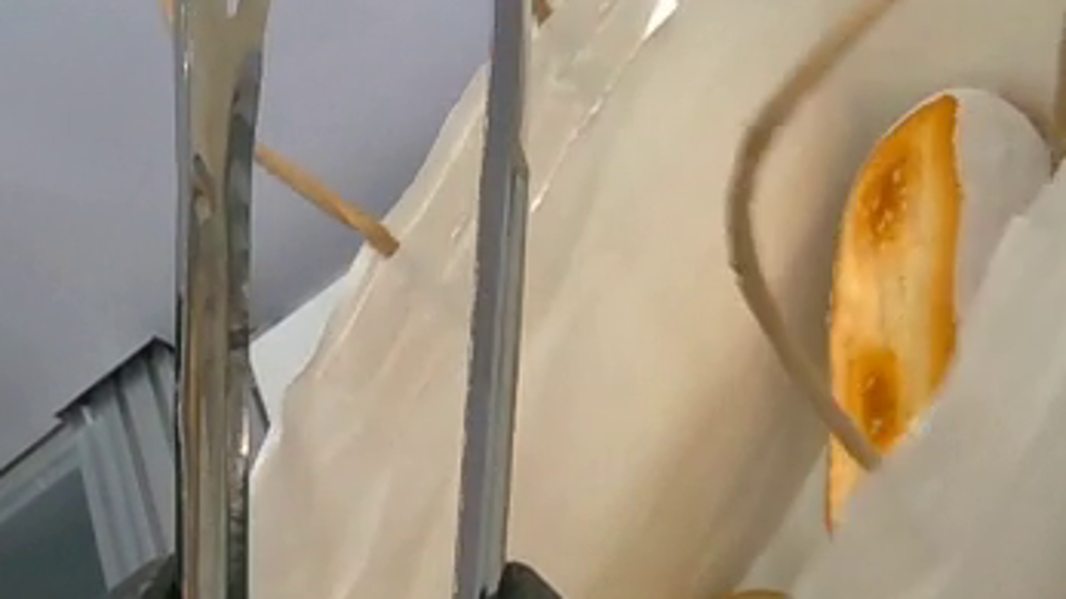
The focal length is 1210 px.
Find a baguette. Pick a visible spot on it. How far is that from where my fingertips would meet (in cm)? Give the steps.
Where the fingertips would meet: pixel (340, 585), depth ≈ 14.9 cm
Baguette: pixel (932, 204), depth ≈ 39.7 cm
Ahead = object depth − fingertip depth = 39.7 − 14.9 = 24.8 cm
Right of the fingertips ≈ 18.6 cm
Down from the fingertips ≈ -9.9 cm
Total distance = √(ahead² + right² + down²) = √(24.8² + 18.6² + (-9.9)²) = 32.5 cm
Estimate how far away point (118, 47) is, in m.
0.641
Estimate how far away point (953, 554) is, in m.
0.279
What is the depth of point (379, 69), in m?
0.706
